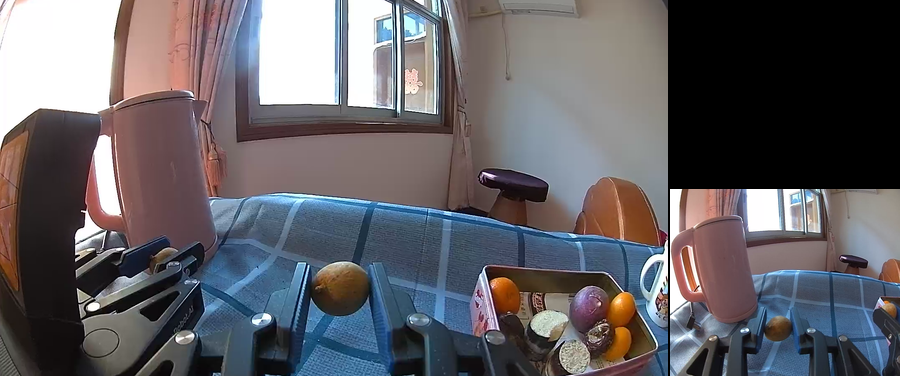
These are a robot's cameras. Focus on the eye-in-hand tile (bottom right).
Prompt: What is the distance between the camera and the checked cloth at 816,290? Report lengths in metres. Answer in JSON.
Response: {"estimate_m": 0.285}

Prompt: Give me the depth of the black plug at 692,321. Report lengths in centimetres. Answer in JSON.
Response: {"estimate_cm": 16.3}

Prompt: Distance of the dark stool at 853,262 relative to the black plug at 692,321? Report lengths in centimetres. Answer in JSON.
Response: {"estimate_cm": 205.5}

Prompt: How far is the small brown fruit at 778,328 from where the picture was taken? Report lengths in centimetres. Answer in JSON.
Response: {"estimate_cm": 9.3}

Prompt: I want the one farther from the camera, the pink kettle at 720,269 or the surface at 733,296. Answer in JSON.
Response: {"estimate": "surface at 733,296"}

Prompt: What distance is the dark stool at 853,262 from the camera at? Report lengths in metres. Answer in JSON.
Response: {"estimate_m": 1.574}

